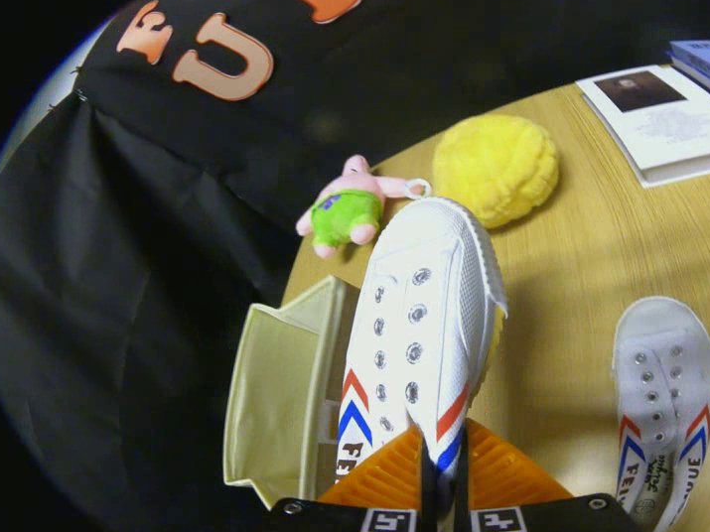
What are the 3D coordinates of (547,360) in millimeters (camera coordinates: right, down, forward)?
(181, 105, 259)

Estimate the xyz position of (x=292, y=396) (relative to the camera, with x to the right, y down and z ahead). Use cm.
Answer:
(-9.7, 20.1, 41.7)

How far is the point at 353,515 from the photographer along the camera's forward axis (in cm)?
6.0

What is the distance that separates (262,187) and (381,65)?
25.93 inches

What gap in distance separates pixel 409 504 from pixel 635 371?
206 mm

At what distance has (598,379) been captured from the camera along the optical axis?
209mm

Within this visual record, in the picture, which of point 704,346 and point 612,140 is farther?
point 612,140

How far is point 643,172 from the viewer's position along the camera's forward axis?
227mm

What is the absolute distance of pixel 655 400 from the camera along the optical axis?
5.31 inches

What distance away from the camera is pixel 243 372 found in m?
0.392

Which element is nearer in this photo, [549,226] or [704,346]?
[704,346]

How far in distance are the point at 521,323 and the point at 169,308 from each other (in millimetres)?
981

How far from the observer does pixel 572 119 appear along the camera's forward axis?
36.6 centimetres

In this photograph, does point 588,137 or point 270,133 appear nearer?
point 588,137

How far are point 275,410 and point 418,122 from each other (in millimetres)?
725

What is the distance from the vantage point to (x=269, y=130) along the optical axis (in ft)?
2.819

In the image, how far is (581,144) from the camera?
0.332m

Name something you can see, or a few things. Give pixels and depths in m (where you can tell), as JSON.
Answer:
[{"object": "white canvas sneaker", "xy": [423, 328]}, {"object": "white book", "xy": [676, 123], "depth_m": 0.200}, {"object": "storage box", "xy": [277, 398], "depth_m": 0.403}, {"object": "yellow fluffy cushion", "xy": [497, 168], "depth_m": 0.304}]
